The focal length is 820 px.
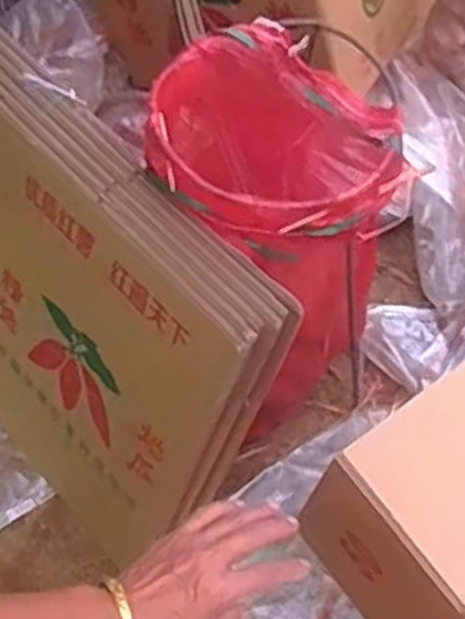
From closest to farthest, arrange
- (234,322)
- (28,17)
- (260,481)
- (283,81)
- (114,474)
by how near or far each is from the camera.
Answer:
1. (234,322)
2. (283,81)
3. (114,474)
4. (260,481)
5. (28,17)

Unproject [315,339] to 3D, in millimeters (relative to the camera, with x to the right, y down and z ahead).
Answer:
(118, 45, 1186)

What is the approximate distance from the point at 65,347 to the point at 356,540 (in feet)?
2.07

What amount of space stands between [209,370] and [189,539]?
38.4 centimetres

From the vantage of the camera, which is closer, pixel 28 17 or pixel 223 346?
pixel 223 346

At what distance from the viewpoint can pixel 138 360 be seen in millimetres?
1065

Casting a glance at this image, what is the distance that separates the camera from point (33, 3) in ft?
5.36

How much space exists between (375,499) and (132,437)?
602 mm

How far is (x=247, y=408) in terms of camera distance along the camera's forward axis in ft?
3.39

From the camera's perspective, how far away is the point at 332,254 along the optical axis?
1137mm

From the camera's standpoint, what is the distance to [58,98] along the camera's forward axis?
108.1 centimetres

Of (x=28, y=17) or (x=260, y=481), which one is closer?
(x=260, y=481)

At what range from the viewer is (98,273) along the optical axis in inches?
41.14

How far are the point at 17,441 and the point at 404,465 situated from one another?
1.00m

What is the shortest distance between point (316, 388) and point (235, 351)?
49.9 cm

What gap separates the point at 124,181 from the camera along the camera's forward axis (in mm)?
1014

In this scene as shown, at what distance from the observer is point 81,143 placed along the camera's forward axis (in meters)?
1.04

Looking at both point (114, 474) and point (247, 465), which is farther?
point (247, 465)

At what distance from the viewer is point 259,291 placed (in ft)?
3.02

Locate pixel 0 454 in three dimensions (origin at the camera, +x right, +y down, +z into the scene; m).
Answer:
(-0.406, 0.255, 1.414)

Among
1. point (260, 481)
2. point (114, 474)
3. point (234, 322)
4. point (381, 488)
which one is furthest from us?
point (260, 481)

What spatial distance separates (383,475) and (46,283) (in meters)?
0.70

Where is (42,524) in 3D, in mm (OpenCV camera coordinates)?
(-321, 365, 1360)
